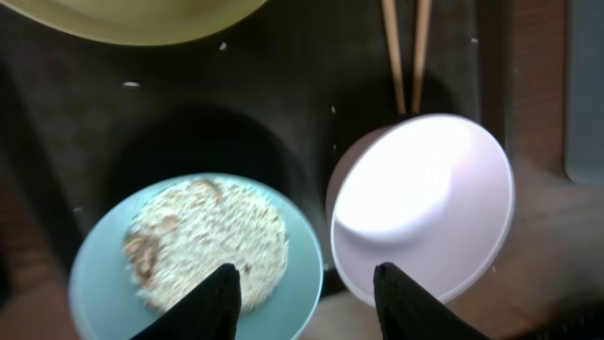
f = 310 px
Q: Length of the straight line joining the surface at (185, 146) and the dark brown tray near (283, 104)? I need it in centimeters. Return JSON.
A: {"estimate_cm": 6.3}
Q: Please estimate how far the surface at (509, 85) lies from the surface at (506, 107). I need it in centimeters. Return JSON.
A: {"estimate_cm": 1.6}
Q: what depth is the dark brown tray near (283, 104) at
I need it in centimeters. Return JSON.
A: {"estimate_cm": 18.6}
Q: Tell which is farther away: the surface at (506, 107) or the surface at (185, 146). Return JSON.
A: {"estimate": "surface at (506, 107)"}
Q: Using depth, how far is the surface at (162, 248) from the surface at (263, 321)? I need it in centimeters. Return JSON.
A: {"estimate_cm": 7.7}
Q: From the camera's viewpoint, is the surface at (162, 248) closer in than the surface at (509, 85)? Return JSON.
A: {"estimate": true}
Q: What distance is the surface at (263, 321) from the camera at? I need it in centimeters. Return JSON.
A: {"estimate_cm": 19.3}
